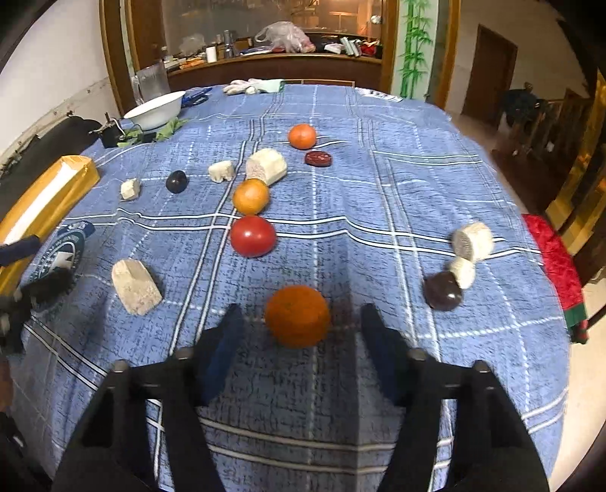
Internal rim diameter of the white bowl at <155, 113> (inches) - 5.1 inches
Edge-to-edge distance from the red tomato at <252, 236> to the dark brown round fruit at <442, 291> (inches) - 4.2 inches
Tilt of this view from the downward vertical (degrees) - 39°
